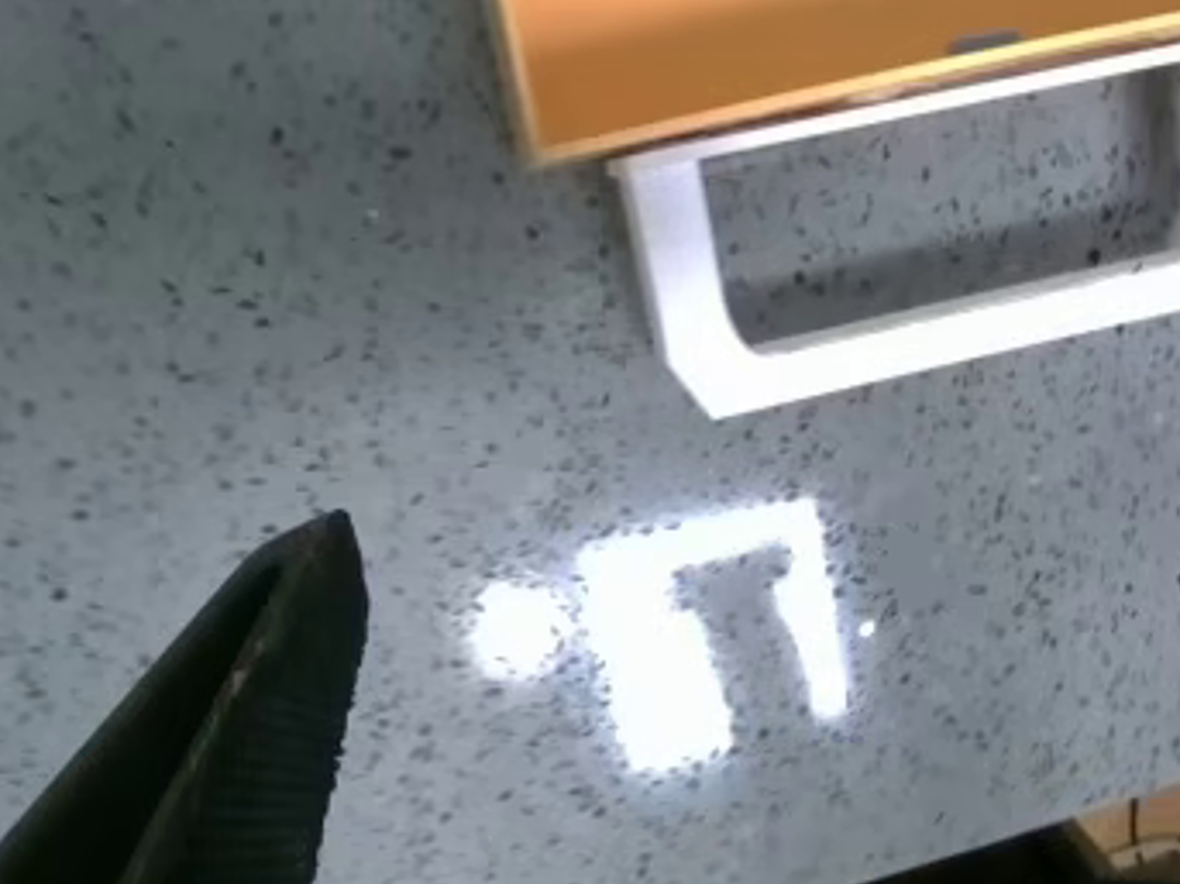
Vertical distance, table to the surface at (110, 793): 7 inches
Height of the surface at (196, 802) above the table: 7 inches
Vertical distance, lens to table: 11 inches
